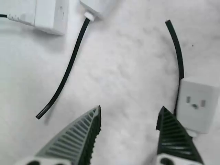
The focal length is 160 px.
- depth reading for the white box at pixel (48, 15) (cm): 14.7
- camera depth of the spot at (87, 53) (cm): 15.2
- the white outlet socket at pixel (196, 103) z-depth (cm): 14.4
- distance the white outlet socket at pixel (196, 103) to the white box at pixel (48, 15) (cm): 15.9
- direct distance the spot at (84, 61)–the spot at (87, 53) (cm): 0.9
